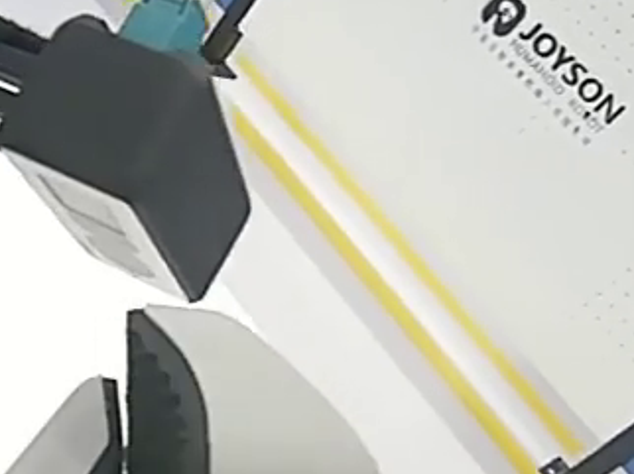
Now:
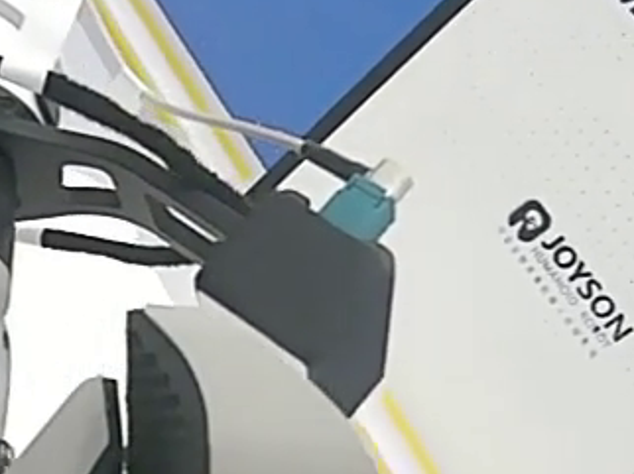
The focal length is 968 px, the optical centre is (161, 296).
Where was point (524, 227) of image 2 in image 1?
[499, 20]
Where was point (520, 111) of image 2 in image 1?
out of view
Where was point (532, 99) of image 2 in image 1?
out of view
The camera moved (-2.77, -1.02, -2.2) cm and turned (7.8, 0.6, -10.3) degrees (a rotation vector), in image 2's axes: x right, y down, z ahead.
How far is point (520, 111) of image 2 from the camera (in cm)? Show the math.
Same point in image 1: out of view, so can't triangulate
Depth: about 162.2 cm
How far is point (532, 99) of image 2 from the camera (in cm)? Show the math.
Same point in image 1: out of view, so can't triangulate
Depth: about 161.0 cm
